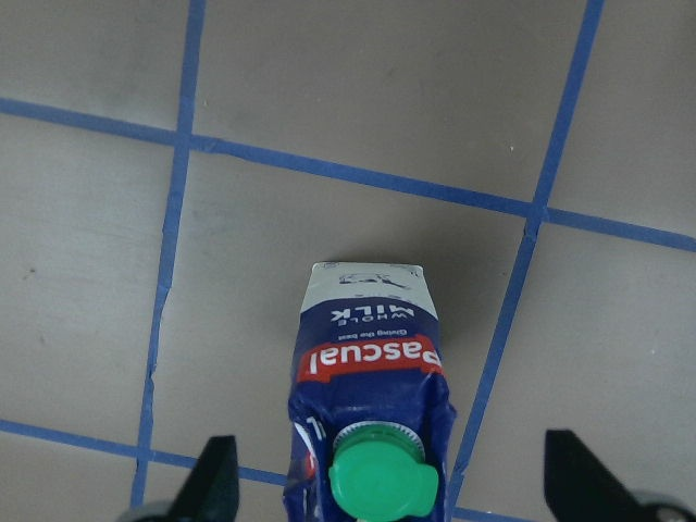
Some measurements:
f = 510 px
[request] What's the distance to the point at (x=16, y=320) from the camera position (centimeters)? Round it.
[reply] That's 36 centimeters.
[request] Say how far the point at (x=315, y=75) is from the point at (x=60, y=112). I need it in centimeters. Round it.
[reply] ~17 centimeters
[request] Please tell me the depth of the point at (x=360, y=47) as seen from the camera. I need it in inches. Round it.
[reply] Depth: 12 inches.
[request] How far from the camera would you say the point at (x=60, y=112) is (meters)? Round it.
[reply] 0.32 meters or so.
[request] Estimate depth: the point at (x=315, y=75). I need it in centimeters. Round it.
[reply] The camera is 32 centimeters from the point at (x=315, y=75).
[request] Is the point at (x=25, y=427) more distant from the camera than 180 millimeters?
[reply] yes
